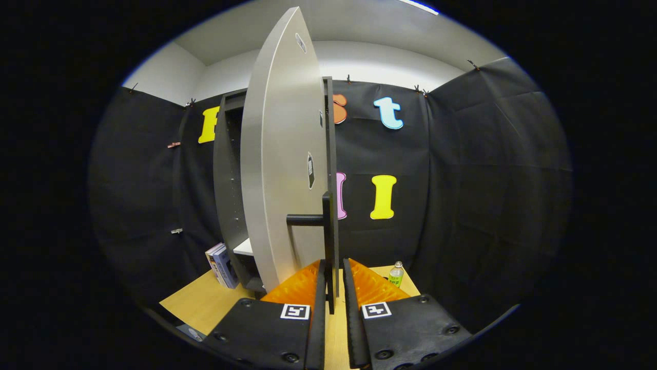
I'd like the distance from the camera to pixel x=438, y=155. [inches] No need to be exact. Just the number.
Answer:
31
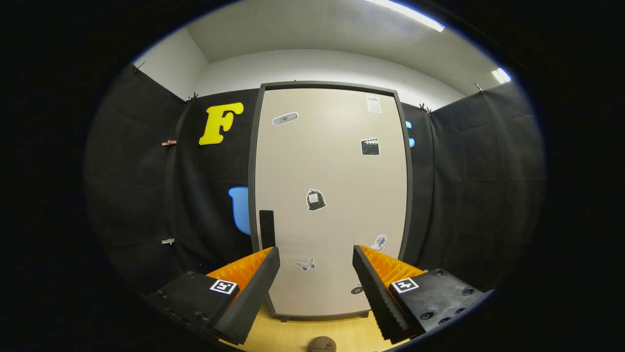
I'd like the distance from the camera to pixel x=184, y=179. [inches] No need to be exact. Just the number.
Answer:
26
